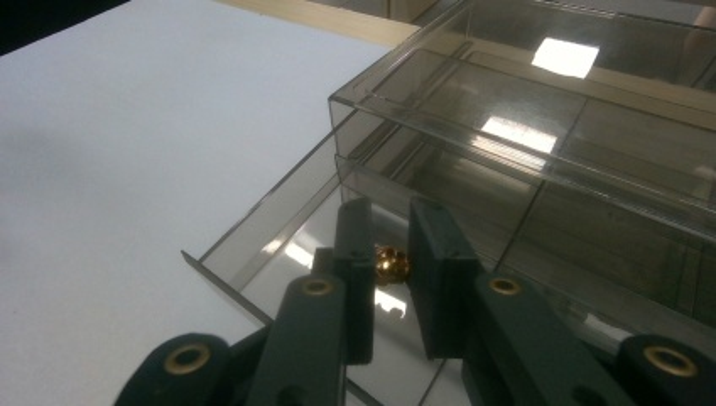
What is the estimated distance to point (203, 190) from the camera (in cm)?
26.4

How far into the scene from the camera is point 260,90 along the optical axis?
1.128 feet

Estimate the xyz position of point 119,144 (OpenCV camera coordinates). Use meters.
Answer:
(-0.199, -0.049, 0.304)

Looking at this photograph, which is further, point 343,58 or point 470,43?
point 343,58

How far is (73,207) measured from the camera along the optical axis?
26.1 centimetres

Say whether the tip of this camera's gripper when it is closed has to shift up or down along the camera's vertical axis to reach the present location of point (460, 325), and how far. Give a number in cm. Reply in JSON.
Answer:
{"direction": "down", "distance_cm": 1.9}

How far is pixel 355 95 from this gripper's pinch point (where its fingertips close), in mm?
58

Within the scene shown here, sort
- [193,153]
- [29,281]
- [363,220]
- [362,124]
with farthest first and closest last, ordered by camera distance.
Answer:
[193,153] > [29,281] > [362,124] > [363,220]

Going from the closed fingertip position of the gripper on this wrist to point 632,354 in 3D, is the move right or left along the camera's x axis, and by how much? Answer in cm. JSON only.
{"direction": "right", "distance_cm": 3.3}

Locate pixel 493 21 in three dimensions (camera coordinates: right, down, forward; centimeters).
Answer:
(7.4, -9.9, 19.9)

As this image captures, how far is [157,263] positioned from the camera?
0.227m

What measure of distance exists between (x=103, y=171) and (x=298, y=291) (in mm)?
289

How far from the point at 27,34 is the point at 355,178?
100.7 cm

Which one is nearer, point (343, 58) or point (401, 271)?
point (401, 271)

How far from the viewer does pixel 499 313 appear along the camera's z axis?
0.202 feet

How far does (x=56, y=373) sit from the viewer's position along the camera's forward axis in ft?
0.613

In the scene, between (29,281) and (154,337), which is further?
(29,281)

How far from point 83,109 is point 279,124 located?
0.639ft

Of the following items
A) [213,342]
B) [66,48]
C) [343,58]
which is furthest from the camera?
[66,48]

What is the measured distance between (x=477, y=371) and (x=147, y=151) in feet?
1.008

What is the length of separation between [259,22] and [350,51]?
13.8 cm

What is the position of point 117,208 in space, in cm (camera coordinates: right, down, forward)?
(-17.0, 0.4, 25.8)

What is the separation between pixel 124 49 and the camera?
0.414 m

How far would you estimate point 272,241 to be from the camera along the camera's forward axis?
23.1cm

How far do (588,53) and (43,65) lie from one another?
1.687ft

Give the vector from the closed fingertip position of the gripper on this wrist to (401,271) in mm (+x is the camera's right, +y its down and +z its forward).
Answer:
(3, 11, -16)

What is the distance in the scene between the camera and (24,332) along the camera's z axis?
0.202 metres
